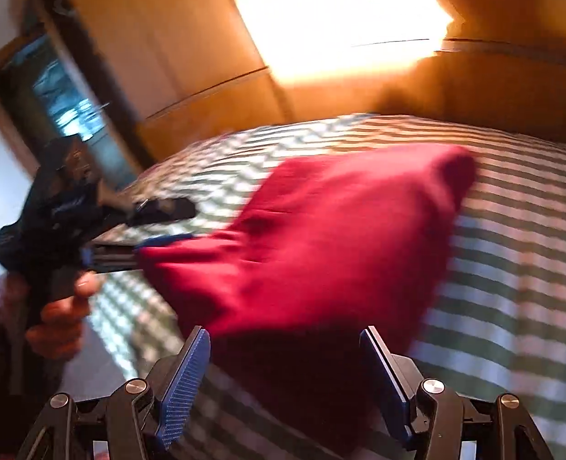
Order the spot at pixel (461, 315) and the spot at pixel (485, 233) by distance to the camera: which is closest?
the spot at pixel (461, 315)
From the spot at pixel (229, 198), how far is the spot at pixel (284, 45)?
~36.6 centimetres
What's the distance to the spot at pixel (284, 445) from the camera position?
~15.6 centimetres
